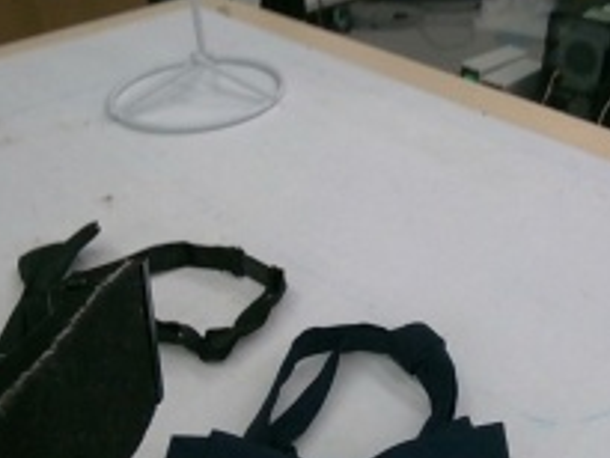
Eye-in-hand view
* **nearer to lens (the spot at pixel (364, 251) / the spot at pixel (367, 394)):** The spot at pixel (367, 394).
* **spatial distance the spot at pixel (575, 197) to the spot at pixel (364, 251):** 130 mm.
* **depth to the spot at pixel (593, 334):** 276 mm.
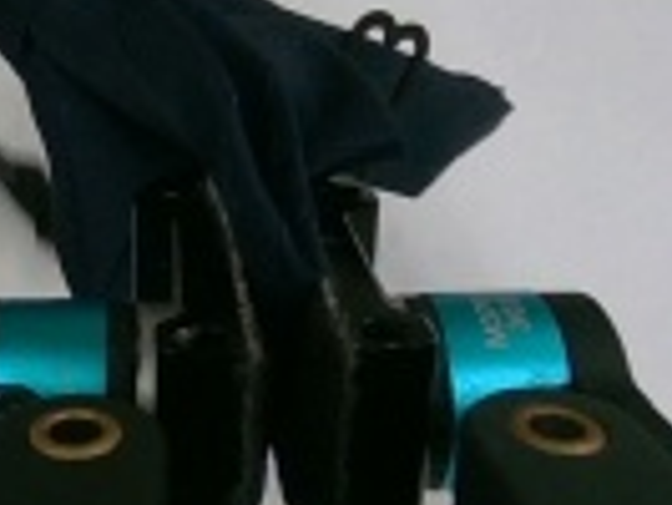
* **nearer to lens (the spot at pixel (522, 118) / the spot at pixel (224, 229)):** The spot at pixel (224, 229).
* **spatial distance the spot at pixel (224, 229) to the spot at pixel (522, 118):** 201 mm.
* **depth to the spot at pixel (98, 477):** 64 mm.
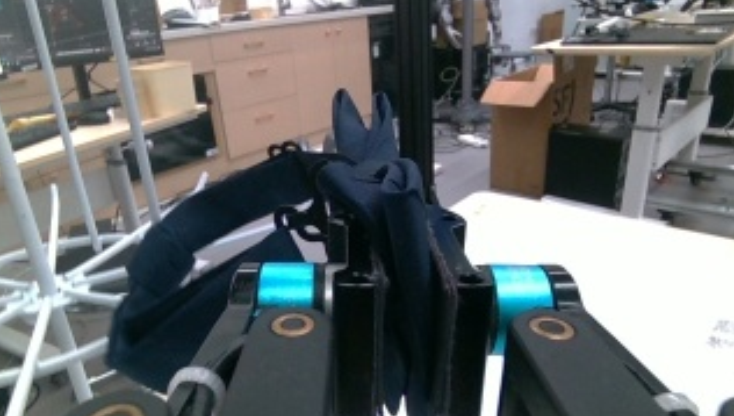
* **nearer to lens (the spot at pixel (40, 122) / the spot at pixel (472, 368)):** The spot at pixel (472, 368).
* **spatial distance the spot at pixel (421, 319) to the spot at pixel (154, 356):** 81 mm.
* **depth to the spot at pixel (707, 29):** 1971 mm.
